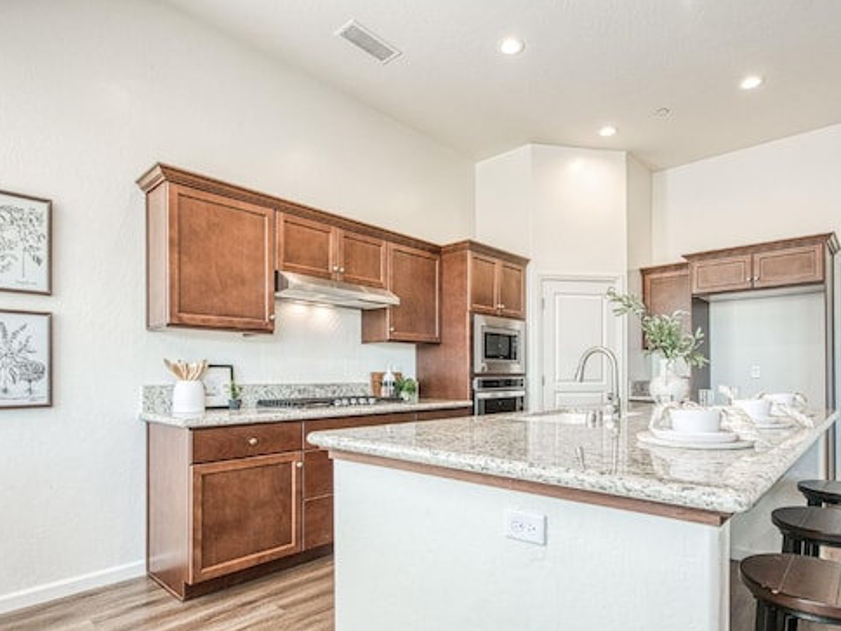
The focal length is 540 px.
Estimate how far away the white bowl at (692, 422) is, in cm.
161.7
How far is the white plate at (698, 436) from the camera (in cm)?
158.8
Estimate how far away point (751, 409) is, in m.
2.354
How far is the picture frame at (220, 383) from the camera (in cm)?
335.4
